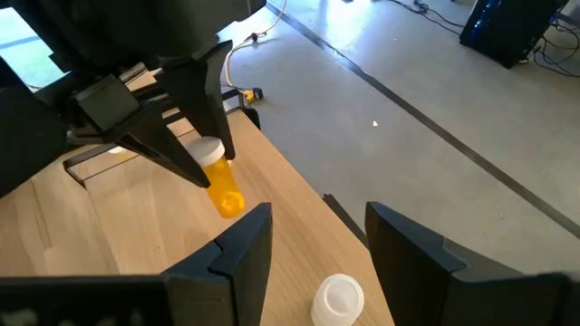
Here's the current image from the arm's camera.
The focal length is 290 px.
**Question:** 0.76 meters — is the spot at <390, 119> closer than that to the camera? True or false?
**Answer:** False.

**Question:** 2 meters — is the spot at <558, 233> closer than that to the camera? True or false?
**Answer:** True.

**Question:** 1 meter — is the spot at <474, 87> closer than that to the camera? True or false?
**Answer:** False.

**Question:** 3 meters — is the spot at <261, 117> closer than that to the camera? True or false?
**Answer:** True.

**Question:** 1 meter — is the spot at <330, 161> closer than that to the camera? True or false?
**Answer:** False.

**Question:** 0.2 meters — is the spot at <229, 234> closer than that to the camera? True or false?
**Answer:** True.

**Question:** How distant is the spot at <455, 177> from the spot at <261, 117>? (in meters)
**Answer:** 1.16 meters.

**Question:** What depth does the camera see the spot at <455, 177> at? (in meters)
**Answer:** 1.59 meters.

